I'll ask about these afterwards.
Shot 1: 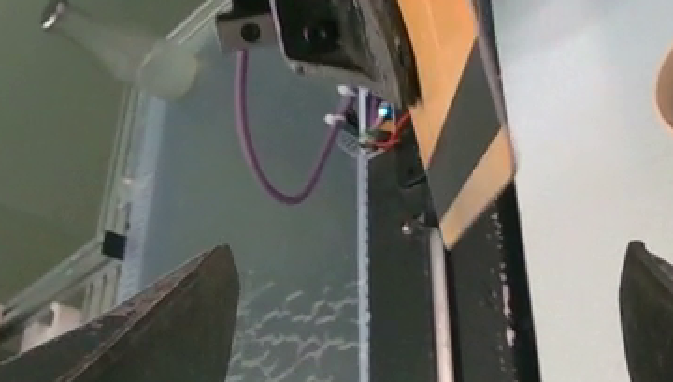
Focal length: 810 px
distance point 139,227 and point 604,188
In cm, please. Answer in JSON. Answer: {"answer_cm": 59.3}
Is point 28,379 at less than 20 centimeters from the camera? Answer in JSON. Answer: {"answer": true}
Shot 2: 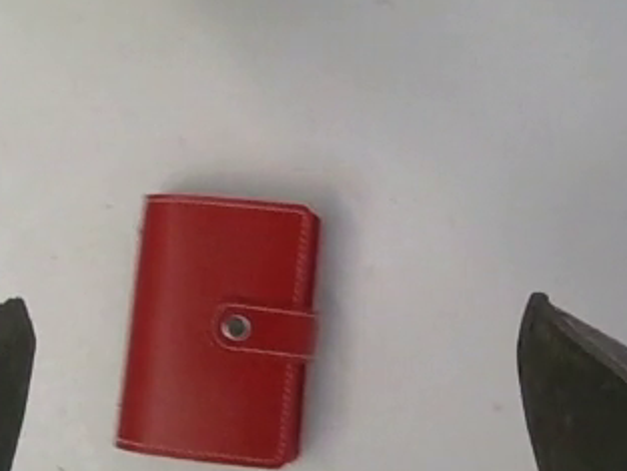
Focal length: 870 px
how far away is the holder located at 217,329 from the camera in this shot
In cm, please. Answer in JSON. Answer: {"answer_cm": 33.6}
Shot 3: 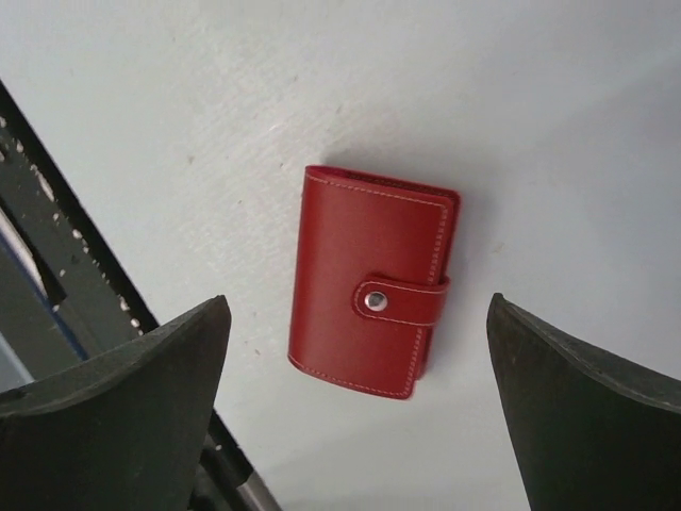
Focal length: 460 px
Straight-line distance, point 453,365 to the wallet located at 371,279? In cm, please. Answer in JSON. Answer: {"answer_cm": 7.2}
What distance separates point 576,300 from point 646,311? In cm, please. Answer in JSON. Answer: {"answer_cm": 3.0}
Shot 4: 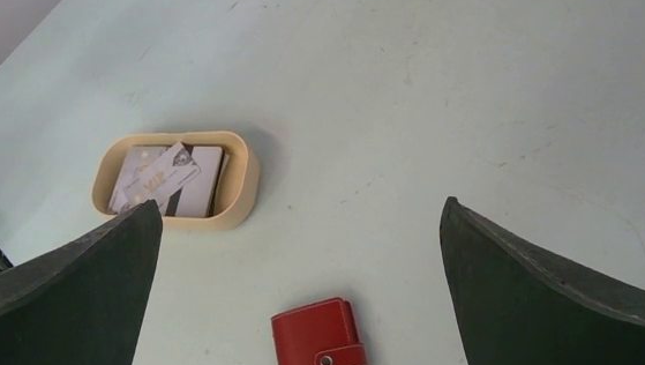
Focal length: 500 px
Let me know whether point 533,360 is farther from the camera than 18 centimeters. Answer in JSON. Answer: {"answer": false}
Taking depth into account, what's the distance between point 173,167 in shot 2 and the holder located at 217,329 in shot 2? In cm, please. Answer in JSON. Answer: {"answer_cm": 8.1}
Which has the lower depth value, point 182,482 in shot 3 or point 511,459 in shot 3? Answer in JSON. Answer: {"answer": "point 182,482 in shot 3"}
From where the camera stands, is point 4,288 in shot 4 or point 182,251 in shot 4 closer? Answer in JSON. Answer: {"answer": "point 4,288 in shot 4"}
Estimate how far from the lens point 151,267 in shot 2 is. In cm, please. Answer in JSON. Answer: {"answer_cm": 34.7}
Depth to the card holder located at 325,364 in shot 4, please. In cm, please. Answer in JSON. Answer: {"answer_cm": 42.2}
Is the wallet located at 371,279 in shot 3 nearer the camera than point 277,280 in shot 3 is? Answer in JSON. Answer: {"answer": true}
